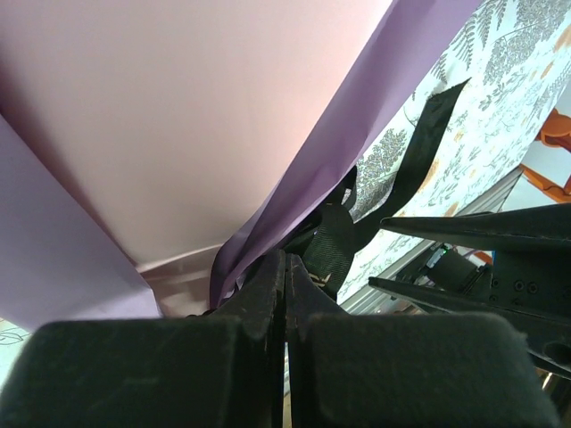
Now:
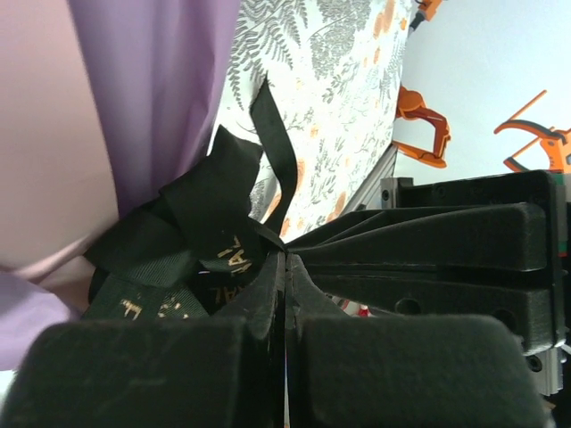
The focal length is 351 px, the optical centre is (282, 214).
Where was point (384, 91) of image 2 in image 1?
[536, 109]
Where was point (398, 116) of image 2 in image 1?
[537, 139]
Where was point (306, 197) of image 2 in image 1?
[426, 197]
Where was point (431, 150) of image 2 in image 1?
[562, 185]
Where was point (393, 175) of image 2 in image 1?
[506, 199]
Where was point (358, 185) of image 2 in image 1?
[471, 199]
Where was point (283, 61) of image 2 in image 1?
[463, 61]
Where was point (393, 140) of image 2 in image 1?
[522, 163]
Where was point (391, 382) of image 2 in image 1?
on the gripper
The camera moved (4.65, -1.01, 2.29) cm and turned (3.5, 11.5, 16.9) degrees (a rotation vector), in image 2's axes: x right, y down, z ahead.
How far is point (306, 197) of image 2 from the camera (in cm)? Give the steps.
Same point in image 1: (426, 197)
Lens distortion: small
With the camera's turn undone = (426, 197) rotated by (-3.5, -11.5, -16.9) degrees = (342, 190)
Disparity in x = 342 − 306 = 36 px
Pixels from centre = 342 − 282 = 60 px
Depth = (focal length × move right − pixels from centre × move ahead) / disparity = (351 × 4.65 − 60 × 2.29) / 36 = (1632.15 − 137.4) / 36 = 1494.75 / 36 = 41.5 cm
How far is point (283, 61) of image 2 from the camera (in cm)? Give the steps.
Same point in image 1: (463, 61)
Lens distortion: small
With the camera's turn undone = (463, 61) rotated by (-3.5, -11.5, -16.9) degrees = (336, 63)
Disparity in x = 336 − 283 = 53 px
Pixels from centre = 336 − 282 = 54 px
Depth = (focal length × move right − pixels from centre × move ahead) / disparity = (351 × 4.65 − 54 × 2.29) / 53 = (1632.15 − 123.66) / 53 = 1508.49 / 53 = 28.5 cm
